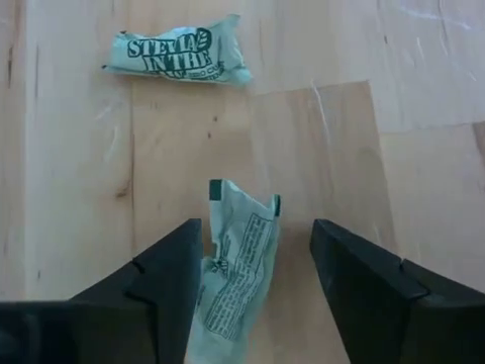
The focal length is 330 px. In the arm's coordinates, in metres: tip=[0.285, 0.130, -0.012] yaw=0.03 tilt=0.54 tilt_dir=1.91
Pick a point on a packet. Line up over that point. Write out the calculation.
Packet: pixel (234, 265)
Where the gripper would land: (266, 236)
Error right in the image: about -0.007 m
Error up in the image: about -0.008 m
Image right, in the arm's axes = (cos(yaw), sin(yaw)) = (cos(0.03), sin(0.03)) = (1.000, 0.030)
Image up, in the arm's axes = (-sin(yaw), cos(yaw)) = (-0.030, 1.000)
Move = error right * image right + error up * image up = -0.007 * (1.000, 0.030) + (-0.008) * (-0.030, 1.000) = (-0.007, -0.008) m
Goal = tip + move = (0.285, 0.130) + (-0.007, -0.008) = (0.278, 0.122) m
Length of the move = sqrt((-0.007)^2 + (-0.008)^2) = 0.011 m
Lined up already (within 0.02 m)? 0.011 < 0.02, so yes
